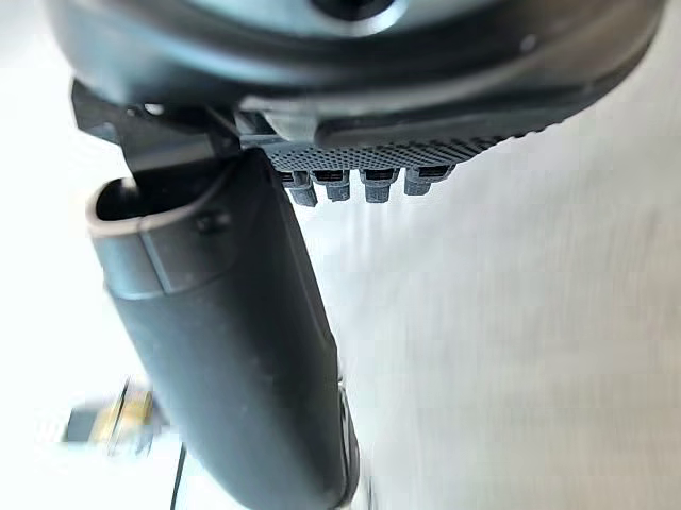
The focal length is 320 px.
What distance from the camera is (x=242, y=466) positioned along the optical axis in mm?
64

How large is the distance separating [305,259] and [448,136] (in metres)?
0.039

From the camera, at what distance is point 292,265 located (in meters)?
0.063

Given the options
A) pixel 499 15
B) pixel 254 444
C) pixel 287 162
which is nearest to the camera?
pixel 499 15

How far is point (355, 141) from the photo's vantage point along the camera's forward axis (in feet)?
0.205

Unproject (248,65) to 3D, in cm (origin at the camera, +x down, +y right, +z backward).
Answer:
(-2.8, -1.4, -4.6)

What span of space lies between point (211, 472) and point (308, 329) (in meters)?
0.034

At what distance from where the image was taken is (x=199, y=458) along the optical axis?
0.207ft

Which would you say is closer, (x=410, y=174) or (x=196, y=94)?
(x=196, y=94)

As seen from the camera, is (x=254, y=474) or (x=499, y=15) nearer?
(x=499, y=15)

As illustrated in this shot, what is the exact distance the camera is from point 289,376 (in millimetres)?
62

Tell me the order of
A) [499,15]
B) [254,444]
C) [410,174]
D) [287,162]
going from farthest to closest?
1. [410,174]
2. [287,162]
3. [254,444]
4. [499,15]

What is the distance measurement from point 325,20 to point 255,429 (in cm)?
6.8

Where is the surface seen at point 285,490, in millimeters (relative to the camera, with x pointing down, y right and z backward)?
(50, -13, -69)

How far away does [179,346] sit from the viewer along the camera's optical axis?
5.3 centimetres

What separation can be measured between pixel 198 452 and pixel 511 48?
0.282 ft

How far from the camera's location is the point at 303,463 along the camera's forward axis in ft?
0.223

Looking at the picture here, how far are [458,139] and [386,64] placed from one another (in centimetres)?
2.4

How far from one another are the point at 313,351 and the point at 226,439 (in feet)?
0.074

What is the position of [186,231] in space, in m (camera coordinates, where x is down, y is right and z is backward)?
(-0.004, -0.024, -0.048)

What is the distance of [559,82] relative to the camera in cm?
4.8

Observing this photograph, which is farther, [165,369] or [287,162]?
[287,162]

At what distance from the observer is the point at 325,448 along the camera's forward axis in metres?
0.072
